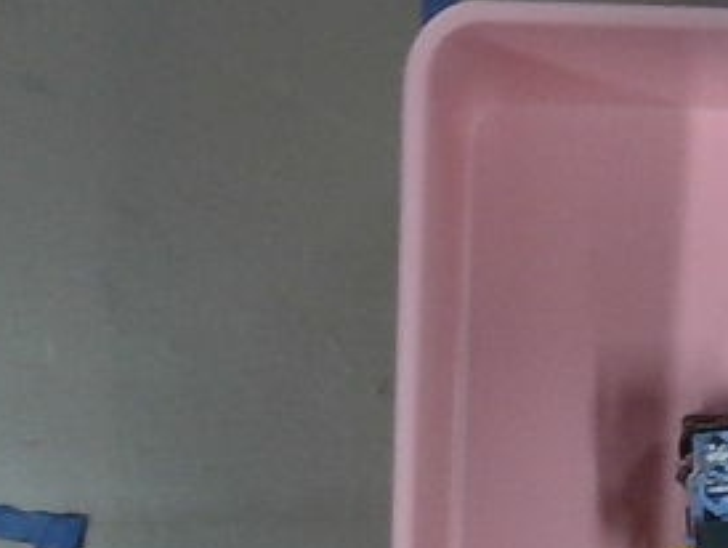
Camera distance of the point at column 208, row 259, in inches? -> I'd estimate 13.7 inches.
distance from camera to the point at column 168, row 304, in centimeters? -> 35.0 centimeters.
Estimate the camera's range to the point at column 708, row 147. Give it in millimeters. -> 330 millimeters from the camera.
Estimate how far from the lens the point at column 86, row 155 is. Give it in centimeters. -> Roughly 35.1 centimeters from the viewpoint.
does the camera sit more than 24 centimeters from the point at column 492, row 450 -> Yes
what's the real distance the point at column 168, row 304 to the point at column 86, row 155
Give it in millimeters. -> Estimated: 45 millimeters.
